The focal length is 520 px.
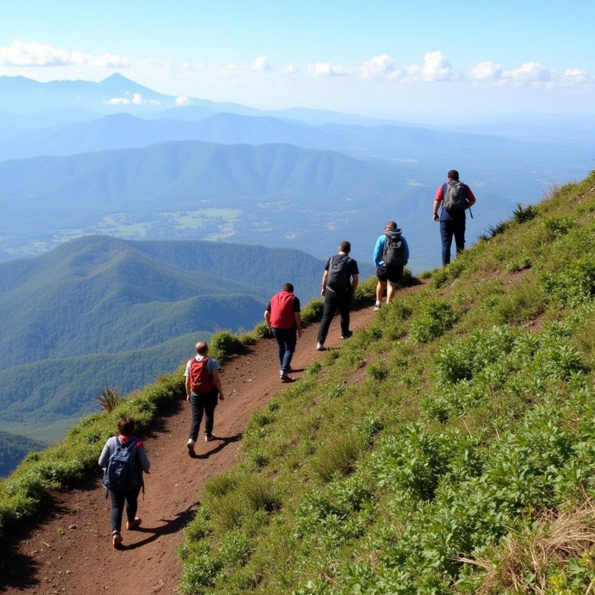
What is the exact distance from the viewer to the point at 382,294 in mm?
13625

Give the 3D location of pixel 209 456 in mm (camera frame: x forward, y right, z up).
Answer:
(9758, -1646, -2982)

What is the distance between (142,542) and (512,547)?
6.06 m

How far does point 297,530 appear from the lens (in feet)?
18.9

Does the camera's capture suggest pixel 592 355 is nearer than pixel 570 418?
No

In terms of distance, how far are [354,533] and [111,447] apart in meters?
4.21

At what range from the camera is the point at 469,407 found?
235 inches

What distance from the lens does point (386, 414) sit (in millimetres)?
7090

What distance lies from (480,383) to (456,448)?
148cm

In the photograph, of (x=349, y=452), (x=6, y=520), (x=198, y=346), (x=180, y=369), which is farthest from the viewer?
(x=180, y=369)

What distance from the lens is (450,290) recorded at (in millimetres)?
11148

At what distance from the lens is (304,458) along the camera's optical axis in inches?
298

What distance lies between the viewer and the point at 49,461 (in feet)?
33.2

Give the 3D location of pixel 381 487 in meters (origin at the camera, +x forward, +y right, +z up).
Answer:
(5.40, 0.87, -1.96)

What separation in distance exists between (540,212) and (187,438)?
33.3ft

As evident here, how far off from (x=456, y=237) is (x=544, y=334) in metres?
7.64

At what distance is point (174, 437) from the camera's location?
37.3 ft

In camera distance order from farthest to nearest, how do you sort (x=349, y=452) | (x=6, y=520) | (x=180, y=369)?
1. (x=180, y=369)
2. (x=6, y=520)
3. (x=349, y=452)

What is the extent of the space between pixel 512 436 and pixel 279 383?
8.23m

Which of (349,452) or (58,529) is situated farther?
(58,529)

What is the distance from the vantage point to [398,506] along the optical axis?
484 cm

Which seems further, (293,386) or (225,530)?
(293,386)

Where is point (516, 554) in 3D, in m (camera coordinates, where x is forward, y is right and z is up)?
(3.35, 1.41, -1.65)
